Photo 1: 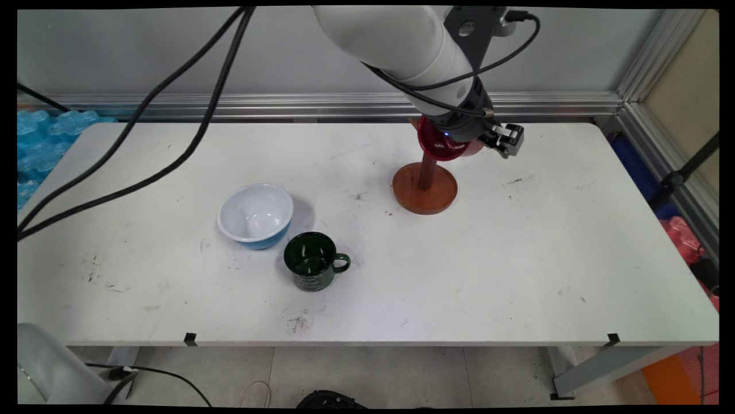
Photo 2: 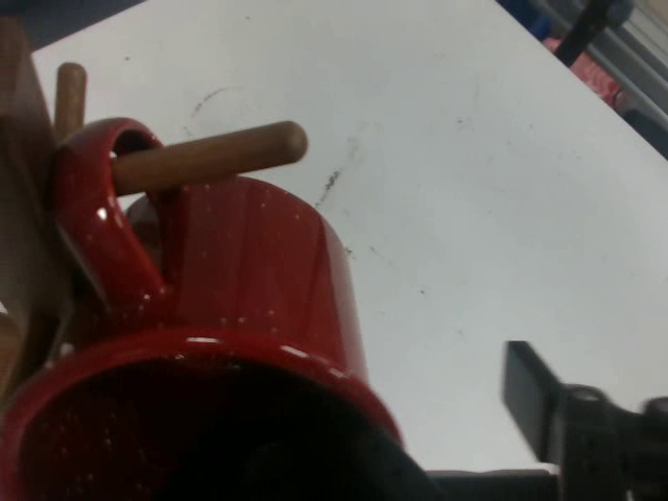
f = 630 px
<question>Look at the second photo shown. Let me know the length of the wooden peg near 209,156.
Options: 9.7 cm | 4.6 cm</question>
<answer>4.6 cm</answer>
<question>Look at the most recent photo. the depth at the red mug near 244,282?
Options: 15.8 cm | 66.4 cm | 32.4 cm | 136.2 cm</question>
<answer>15.8 cm</answer>
